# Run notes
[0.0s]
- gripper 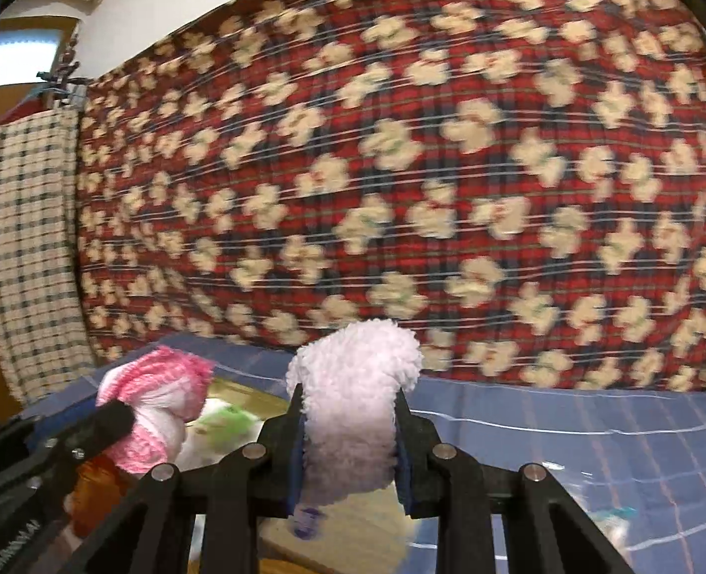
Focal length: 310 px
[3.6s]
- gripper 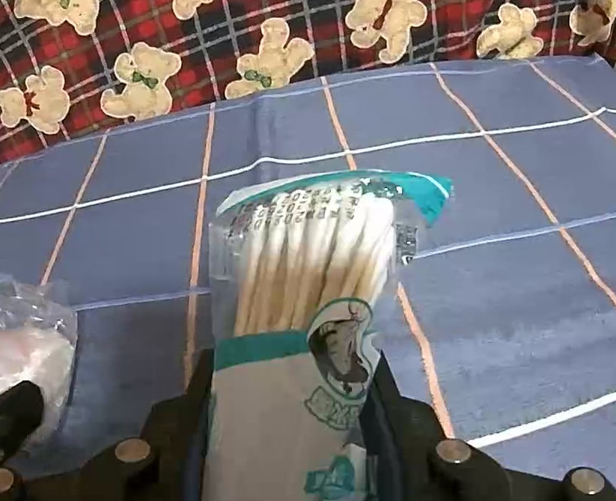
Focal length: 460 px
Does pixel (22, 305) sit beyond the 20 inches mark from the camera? no
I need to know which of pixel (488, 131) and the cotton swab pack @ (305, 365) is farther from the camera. pixel (488, 131)
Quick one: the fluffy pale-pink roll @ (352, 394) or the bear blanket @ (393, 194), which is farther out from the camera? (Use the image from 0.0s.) the bear blanket
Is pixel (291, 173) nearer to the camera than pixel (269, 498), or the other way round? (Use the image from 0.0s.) pixel (269, 498)
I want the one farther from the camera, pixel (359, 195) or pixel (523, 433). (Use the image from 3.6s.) pixel (523, 433)
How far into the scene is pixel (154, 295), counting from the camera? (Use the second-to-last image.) approximately 25.8 inches
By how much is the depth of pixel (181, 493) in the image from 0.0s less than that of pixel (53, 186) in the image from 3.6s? 9.4 inches
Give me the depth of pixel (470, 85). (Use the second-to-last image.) approximately 12.2 inches
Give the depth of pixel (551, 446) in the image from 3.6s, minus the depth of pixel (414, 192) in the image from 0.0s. -9.7 inches
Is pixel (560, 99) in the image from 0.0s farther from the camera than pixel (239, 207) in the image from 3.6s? yes
